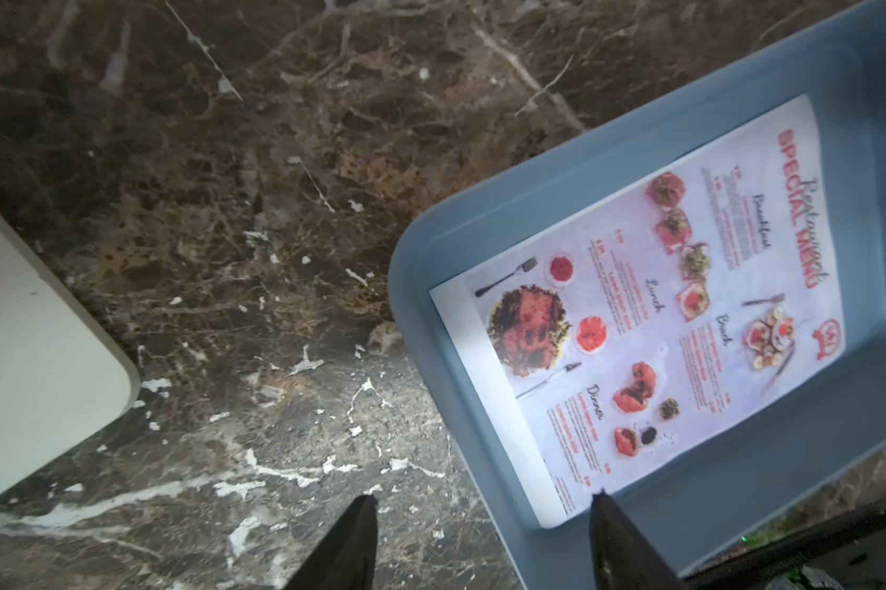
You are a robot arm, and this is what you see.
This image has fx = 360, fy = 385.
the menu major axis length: 8.2 in
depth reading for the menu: 7.0 in
